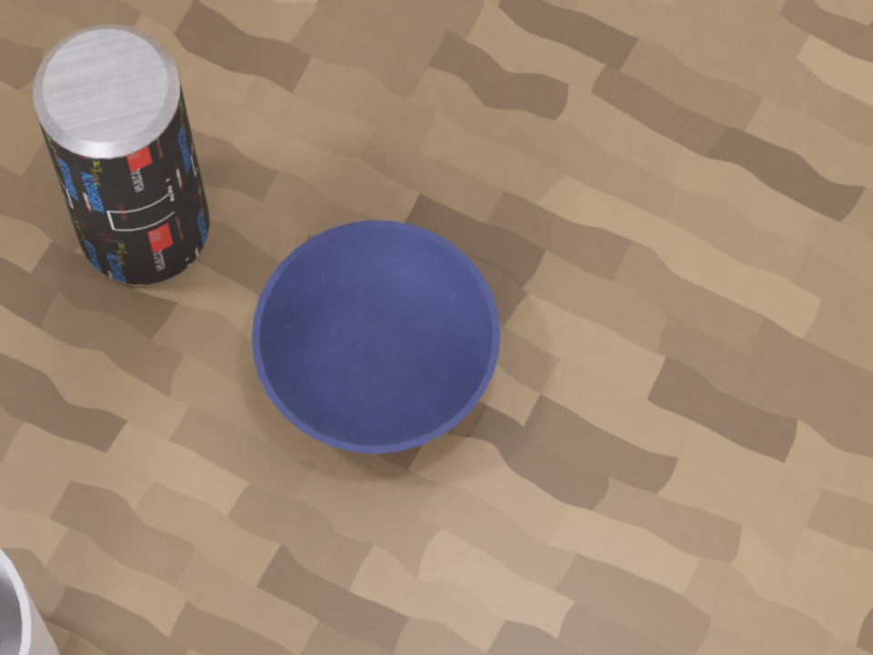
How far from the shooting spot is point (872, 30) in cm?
122.8

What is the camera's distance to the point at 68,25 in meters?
1.234

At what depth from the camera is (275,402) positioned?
3.754ft

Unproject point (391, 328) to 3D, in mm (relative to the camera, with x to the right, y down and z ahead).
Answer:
(-18, 1, 1181)

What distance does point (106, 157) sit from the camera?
1.071 metres

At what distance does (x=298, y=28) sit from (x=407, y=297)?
12.9cm

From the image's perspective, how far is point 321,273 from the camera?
117.7cm

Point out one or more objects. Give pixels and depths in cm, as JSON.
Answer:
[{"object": "bowl", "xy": [376, 337], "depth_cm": 118.0}]

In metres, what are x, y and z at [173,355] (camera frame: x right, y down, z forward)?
(-0.104, 0.011, 1.183)

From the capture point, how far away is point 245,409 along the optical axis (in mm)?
1174

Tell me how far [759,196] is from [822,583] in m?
0.162

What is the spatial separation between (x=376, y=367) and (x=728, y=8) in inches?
8.39

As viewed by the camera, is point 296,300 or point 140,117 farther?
point 296,300

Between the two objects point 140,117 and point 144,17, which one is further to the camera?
point 144,17

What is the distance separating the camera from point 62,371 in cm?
118.1

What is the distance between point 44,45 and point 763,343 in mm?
318

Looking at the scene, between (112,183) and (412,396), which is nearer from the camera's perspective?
(112,183)

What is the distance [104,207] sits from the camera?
43.92 inches
